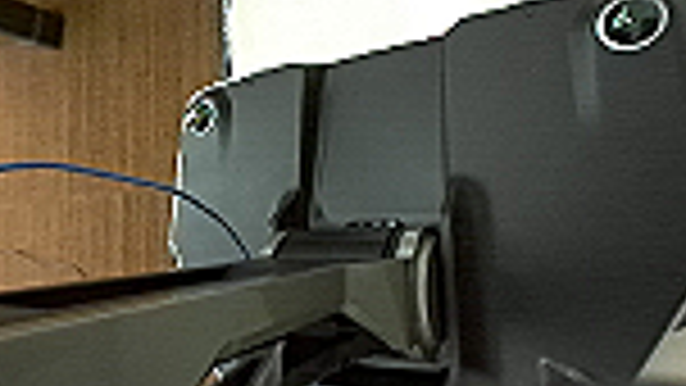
camera-to-surface at <65, 74> distance: 48.6 inches.
sensor-to-surface at <533, 88> distance: 15.8 inches.
which nearer the surface at <492, 315> vs the surface at <88, 138>: The surface at <492, 315>.
the surface at <156, 74> depth value: 41.8 inches.
the surface at <88, 138> to the surface at <65, 74> straight line: 9.0 inches.
3D dist the surface at <156, 74> to the surface at <492, 315>: 39.8 inches.
the surface at <629, 211> observed depth: 14.0 inches.
